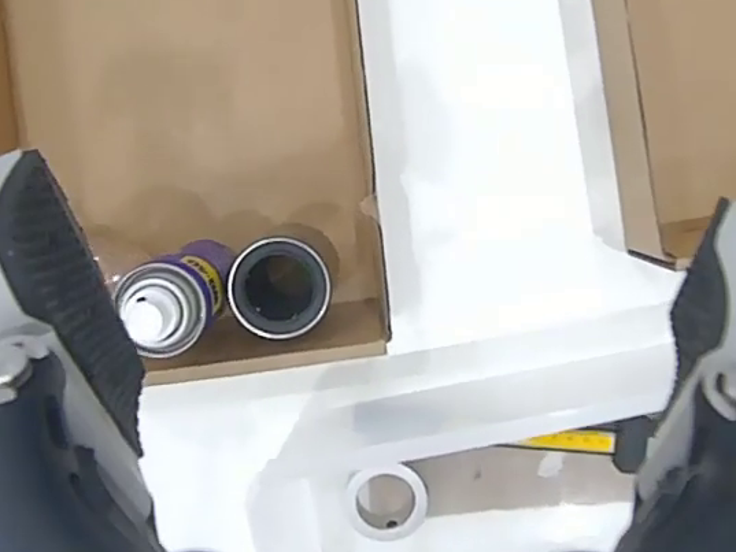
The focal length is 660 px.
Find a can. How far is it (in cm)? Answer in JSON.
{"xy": [165, 302], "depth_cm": 28.6}
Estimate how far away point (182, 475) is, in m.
0.397
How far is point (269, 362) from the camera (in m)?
0.331
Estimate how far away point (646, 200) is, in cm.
35.3
